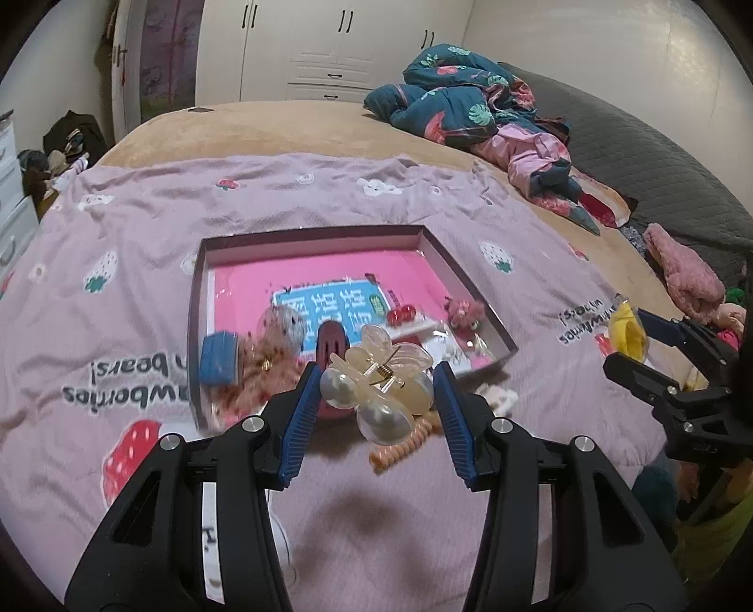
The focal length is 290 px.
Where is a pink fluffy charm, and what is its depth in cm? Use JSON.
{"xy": [464, 315], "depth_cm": 31.0}
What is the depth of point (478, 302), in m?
0.313
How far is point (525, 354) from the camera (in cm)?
31.9
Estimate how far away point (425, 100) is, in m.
0.982
